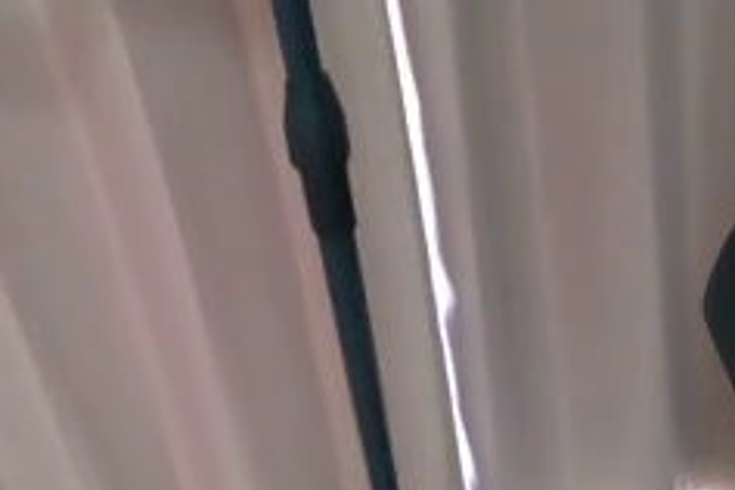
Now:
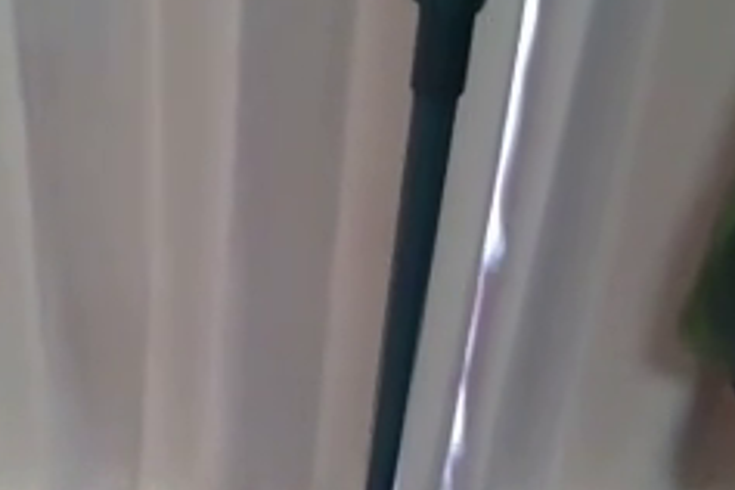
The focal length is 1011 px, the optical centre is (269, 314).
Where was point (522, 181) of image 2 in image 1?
[450, 237]
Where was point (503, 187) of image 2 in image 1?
[442, 242]
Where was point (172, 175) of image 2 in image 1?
[150, 308]
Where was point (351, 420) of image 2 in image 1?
[372, 474]
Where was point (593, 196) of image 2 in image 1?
[524, 227]
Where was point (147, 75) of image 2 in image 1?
[105, 231]
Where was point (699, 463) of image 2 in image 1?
[696, 417]
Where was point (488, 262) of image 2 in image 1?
[449, 307]
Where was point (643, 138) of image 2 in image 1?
[551, 166]
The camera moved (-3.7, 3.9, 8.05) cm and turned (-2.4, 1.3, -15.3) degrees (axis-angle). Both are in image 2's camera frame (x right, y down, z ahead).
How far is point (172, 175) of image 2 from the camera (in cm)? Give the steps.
Same point in image 1: (150, 308)
Lens distortion: small
Without the rotation = (150, 308) rotated by (2.4, -1.3, 15.3) degrees = (138, 232)
Disparity in y = 232 - 175 = 57 px
Pixels from centre = 232 - 314 = -82 px
Depth = (focal length * move down - pixels from centre * move ahead) / disparity = (1011 * 3.9 - (-82) * 8.05) / 57 = (3942.9 - (-660.1)) / 57 = 4603 / 57 = 80.8 cm
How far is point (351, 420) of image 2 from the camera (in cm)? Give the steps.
Same point in image 1: (372, 474)
Lens distortion: small
Without the rotation = (372, 474) rotated by (2.4, -1.3, 15.3) degrees = (309, 449)
Disparity in x = 309 - 351 = -42 px
Pixels from centre = 309 - 269 = 40 px
Depth = (focal length * move right - pixels from centre * move ahead) / disparity = (1011 * (-3.7) - 40 * 8.05) / (-42) = (-3740.7 - 322) / (-42) = -4062.7 / (-42) = 96.7 cm
